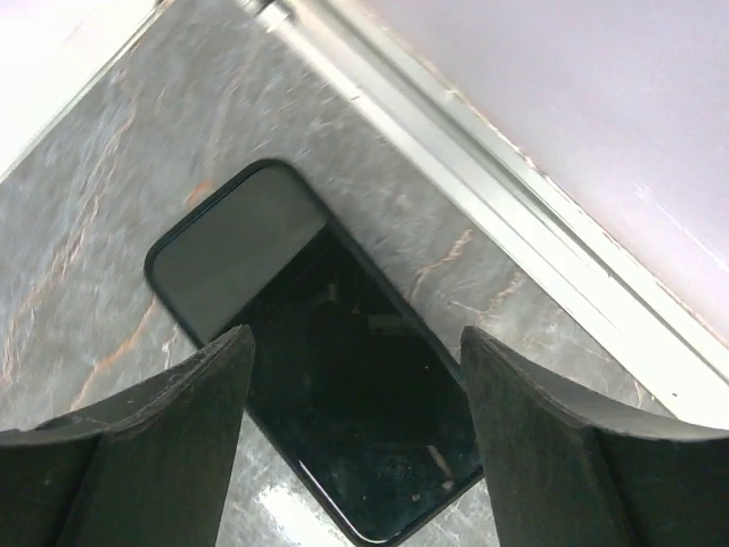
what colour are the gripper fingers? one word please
black
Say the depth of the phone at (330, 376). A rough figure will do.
7 inches
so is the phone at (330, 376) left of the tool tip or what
yes
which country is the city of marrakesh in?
morocco
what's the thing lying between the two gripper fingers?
it looks like a smartphone with its screen off.
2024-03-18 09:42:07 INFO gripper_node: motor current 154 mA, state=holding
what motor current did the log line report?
154 mA
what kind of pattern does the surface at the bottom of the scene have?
marble-like, with brownish veins
